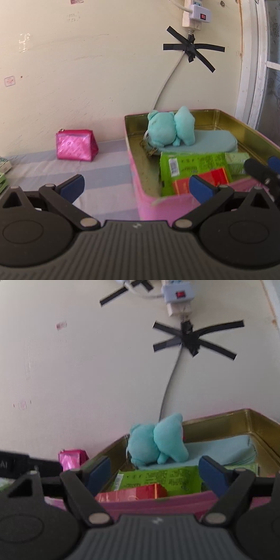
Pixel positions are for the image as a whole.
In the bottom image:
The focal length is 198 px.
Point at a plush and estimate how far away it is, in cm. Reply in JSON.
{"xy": [155, 440], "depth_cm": 33.8}
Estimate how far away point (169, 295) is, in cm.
35.3
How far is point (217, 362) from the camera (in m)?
0.438
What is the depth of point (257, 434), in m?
0.366
